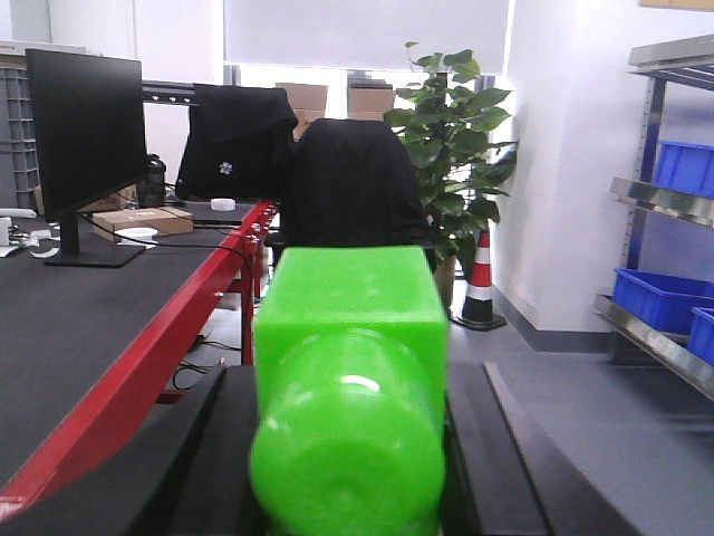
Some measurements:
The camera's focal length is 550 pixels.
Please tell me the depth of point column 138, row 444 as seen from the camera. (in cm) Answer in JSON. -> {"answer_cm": 8.6}
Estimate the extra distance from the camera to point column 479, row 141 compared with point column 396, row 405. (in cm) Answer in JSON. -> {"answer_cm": 270.5}
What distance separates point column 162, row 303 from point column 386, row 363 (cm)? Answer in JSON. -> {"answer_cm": 106.7}
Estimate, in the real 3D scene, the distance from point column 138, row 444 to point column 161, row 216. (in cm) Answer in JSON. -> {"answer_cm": 161.7}
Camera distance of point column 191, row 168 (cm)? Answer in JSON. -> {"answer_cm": 218.0}
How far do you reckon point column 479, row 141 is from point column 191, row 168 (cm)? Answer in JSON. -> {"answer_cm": 142.2}
